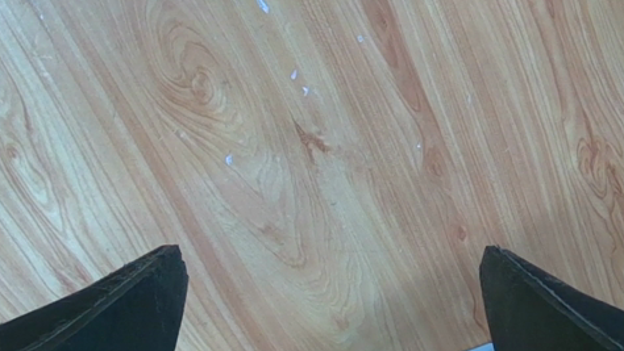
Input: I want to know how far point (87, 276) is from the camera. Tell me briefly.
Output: Point (87, 276) lies at roughly 29.0cm from the camera.
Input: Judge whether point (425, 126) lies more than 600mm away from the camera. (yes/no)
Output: no
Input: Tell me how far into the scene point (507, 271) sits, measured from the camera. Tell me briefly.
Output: The distance between the lens and point (507, 271) is 12.6cm.
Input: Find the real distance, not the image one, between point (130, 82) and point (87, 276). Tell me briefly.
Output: From point (130, 82) to point (87, 276) it is 10.1cm.
